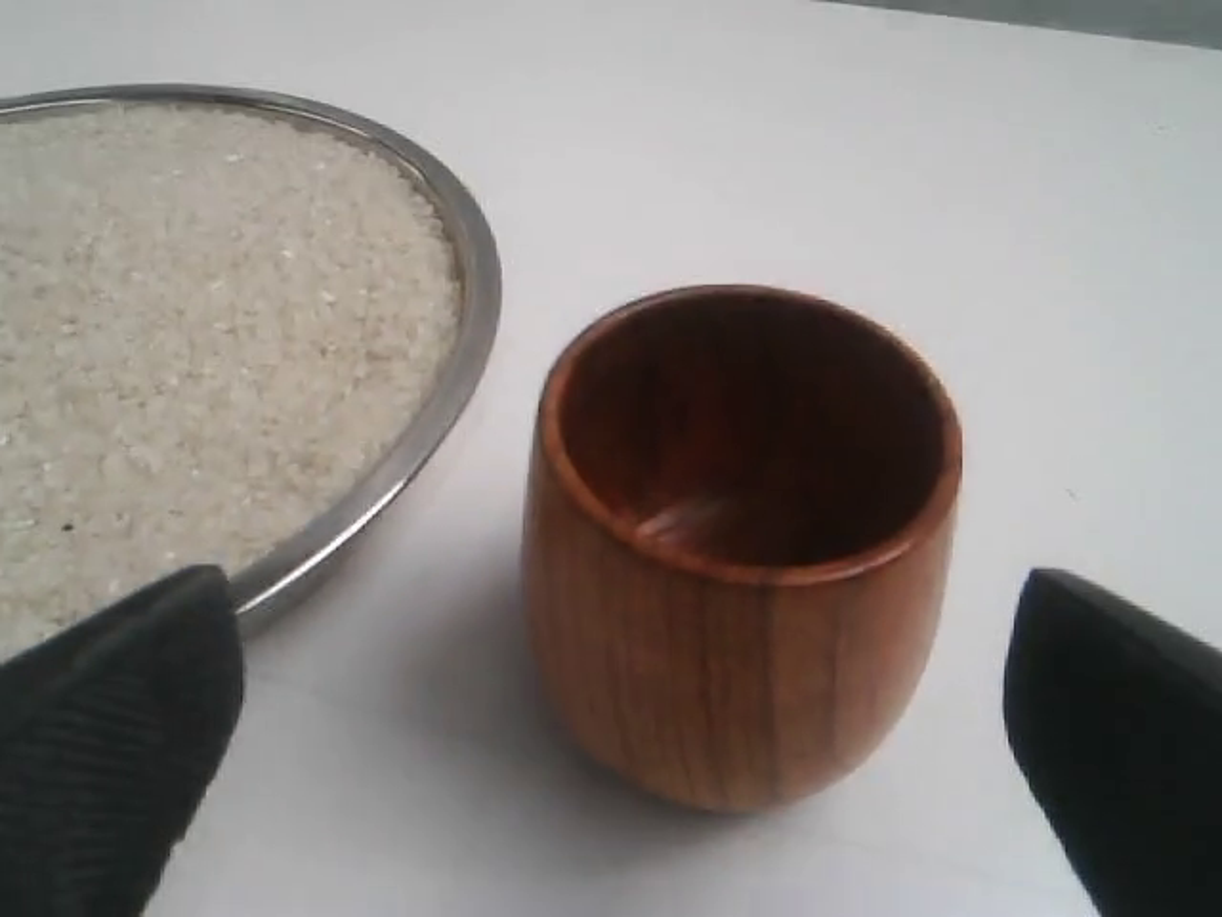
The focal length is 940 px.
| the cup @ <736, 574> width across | 6cm. |
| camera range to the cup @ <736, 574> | 13cm. |
